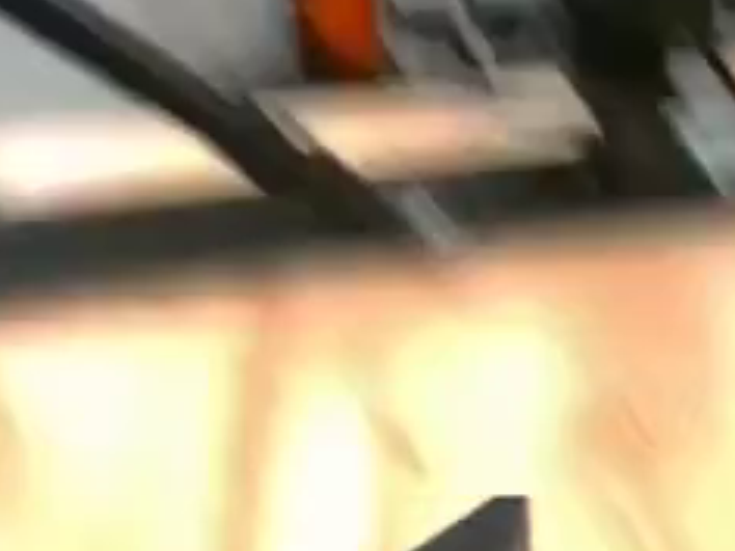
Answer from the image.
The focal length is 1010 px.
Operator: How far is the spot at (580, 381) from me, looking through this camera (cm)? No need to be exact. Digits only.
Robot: 40
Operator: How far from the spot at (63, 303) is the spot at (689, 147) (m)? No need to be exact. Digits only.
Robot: 0.31
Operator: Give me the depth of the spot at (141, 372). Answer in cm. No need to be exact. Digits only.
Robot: 45
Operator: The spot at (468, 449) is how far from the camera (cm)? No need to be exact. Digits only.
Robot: 37
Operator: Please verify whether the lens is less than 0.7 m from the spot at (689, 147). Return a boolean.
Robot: true
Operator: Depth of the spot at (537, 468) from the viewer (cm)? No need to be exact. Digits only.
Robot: 36
